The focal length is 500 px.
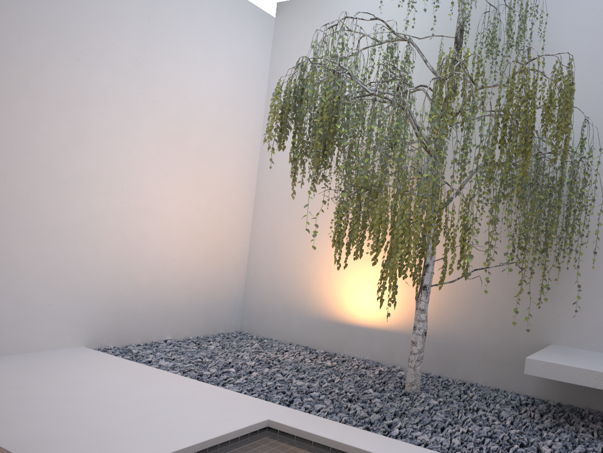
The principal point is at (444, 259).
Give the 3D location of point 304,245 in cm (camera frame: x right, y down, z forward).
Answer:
(-132, -14, 478)

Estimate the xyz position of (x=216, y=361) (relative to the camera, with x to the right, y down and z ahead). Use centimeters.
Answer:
(-173, 79, 386)

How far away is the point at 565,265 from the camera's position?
12.1 ft

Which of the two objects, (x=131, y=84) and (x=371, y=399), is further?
(x=131, y=84)

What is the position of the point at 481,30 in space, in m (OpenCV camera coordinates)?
(0.30, -1.87, 4.05)

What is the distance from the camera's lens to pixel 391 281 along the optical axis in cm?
253

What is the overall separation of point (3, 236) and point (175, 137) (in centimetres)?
146

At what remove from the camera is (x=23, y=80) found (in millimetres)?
3258

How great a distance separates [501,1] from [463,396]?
10.2 ft

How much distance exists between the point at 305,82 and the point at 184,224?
2.18m

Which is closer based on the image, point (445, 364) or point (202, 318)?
point (445, 364)

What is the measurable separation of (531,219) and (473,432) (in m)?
1.29

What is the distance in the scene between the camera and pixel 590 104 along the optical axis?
3.64 meters

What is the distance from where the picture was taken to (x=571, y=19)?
3728 millimetres

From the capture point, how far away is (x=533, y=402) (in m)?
3.59

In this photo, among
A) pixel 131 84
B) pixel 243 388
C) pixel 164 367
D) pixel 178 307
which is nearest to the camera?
pixel 243 388

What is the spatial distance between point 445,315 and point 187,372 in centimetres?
194

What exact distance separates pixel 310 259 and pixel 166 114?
1.73 m

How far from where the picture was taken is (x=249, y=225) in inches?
200

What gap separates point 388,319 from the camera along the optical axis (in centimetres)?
432

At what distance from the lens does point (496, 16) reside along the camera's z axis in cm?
400

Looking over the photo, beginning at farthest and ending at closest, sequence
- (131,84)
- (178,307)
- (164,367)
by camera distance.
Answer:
(178,307) → (131,84) → (164,367)

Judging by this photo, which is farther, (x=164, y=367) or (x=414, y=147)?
(x=414, y=147)
